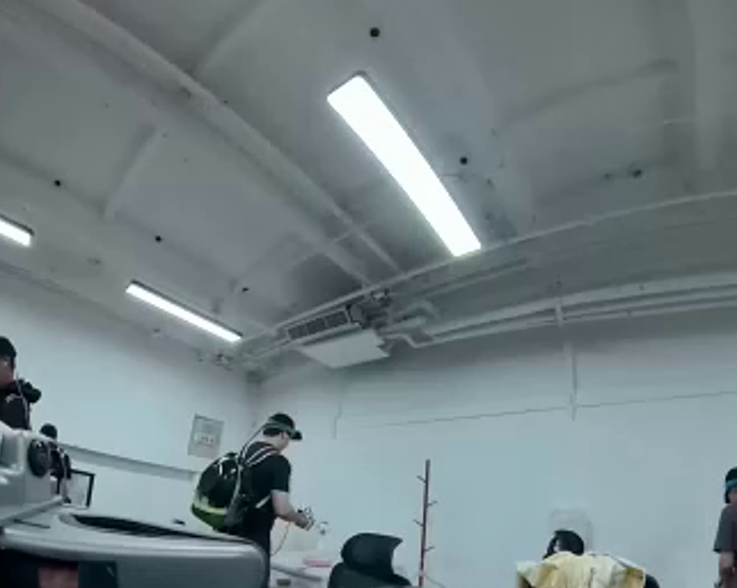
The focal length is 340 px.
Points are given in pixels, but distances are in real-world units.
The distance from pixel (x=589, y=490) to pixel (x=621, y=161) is 98 in.
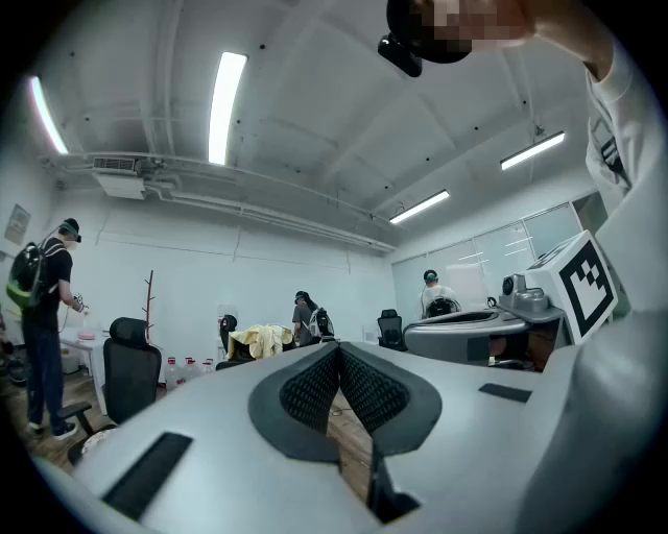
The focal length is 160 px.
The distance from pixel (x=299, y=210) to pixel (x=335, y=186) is 38 in.
